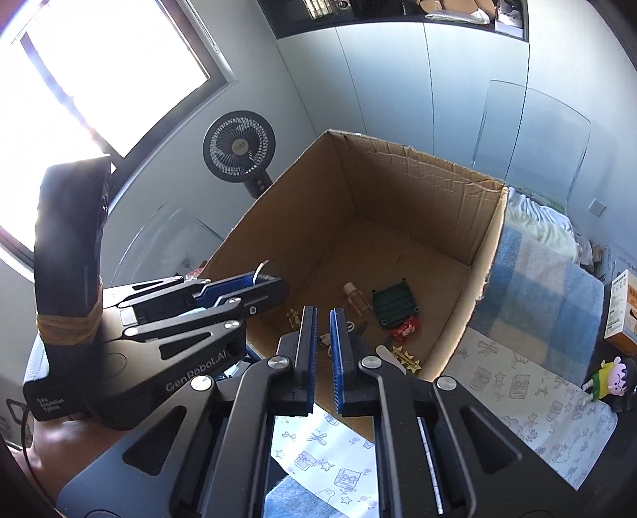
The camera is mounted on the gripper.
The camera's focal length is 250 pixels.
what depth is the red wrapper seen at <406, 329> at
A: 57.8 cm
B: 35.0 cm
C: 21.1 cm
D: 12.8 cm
B
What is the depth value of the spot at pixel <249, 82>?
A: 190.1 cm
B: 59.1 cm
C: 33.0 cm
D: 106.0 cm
D
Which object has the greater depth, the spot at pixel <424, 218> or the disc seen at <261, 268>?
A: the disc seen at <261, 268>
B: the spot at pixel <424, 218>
B
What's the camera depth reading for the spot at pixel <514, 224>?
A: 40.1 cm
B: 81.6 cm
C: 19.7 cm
A
